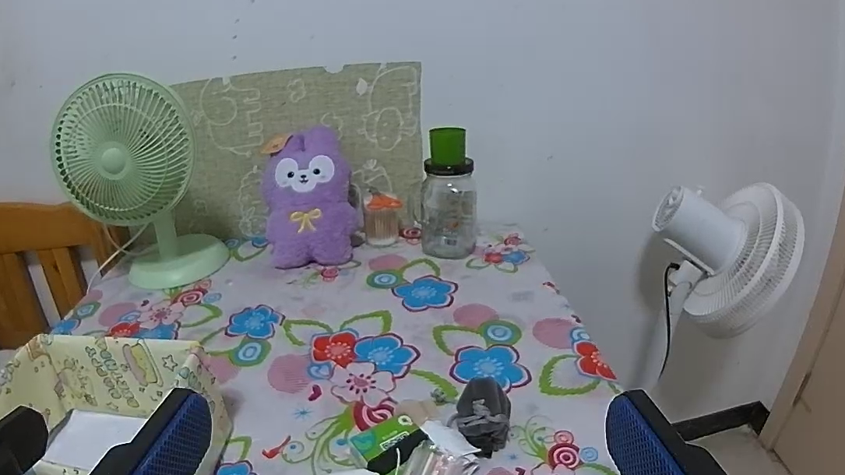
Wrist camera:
<question>Does the purple plush toy measure under 5.3 centimeters across?
A) No
B) Yes</question>
<answer>A</answer>
<question>Which 3D move takes the purple plush toy at pixel (308, 201) to the yellow fabric storage box at pixel (116, 359), stated as camera left/right, up/down and forward/back distances?
A) left 11.4 centimeters, up 17.3 centimeters and back 33.0 centimeters
B) right 11.4 centimeters, down 17.3 centimeters and back 33.0 centimeters
C) left 11.4 centimeters, down 17.3 centimeters and back 33.0 centimeters
D) right 11.4 centimeters, up 17.3 centimeters and back 33.0 centimeters</question>
<answer>C</answer>
<question>The white floor fan is the destination. Which way should the yellow fabric storage box at pixel (116, 359) be pushed: left or right?
A) right
B) left</question>
<answer>A</answer>
<question>Moving the yellow fabric storage box at pixel (116, 359) horizontally to reach the green packet: right or left?
A) left
B) right</question>
<answer>B</answer>
<question>Against the white floor fan, is the green packet farther from or nearer to the camera? Select farther or closer.
A) farther
B) closer</question>
<answer>B</answer>
<question>Picture-wise, does getting the yellow fabric storage box at pixel (116, 359) to the green packet require moving it down or up?
A) down
B) up</question>
<answer>A</answer>
<question>In the displayed image, does the white floor fan lie down or up relative to the yellow fabric storage box at pixel (116, 359)?
A) down
B) up</question>
<answer>B</answer>
